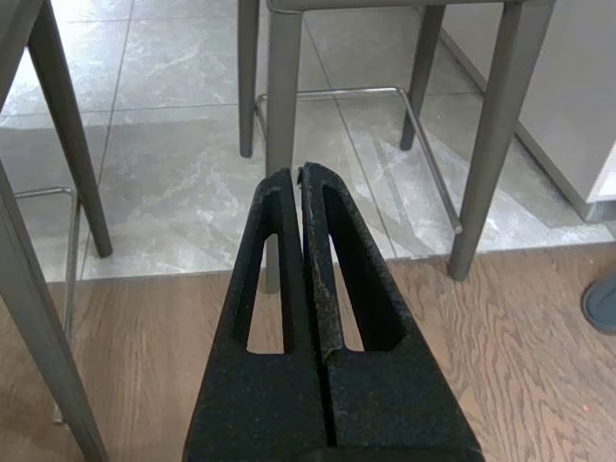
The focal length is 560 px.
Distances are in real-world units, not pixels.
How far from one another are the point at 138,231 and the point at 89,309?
200 mm

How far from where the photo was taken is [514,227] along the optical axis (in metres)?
1.177

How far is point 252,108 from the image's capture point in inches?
47.42

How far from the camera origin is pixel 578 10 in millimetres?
1057

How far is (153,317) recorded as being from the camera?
0.963 m

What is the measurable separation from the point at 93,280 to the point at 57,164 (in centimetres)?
37.5

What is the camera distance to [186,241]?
1.094 meters

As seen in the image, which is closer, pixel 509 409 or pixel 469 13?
pixel 509 409

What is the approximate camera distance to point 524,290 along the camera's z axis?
1.058 metres

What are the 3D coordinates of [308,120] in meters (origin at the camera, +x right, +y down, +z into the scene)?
(0.000, -0.280, 1.423)

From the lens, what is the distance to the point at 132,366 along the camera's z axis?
0.893m

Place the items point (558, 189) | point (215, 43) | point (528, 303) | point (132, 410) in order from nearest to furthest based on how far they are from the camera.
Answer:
point (132, 410) → point (528, 303) → point (558, 189) → point (215, 43)

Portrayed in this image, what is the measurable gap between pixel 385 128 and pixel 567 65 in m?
0.440

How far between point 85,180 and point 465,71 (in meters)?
1.167

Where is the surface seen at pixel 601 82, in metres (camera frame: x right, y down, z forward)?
(0.510, -0.261, 1.017)

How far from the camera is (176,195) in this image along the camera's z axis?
119.2cm

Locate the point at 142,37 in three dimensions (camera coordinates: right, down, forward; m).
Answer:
(-0.523, -0.609, 1.712)

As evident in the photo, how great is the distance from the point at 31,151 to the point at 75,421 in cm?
79.9

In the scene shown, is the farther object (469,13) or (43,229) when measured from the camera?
(469,13)

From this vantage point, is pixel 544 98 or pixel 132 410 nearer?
pixel 132 410

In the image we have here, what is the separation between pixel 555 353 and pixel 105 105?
1.168 meters

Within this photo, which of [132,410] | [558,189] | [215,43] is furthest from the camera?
[215,43]

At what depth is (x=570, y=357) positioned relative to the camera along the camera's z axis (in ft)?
3.147
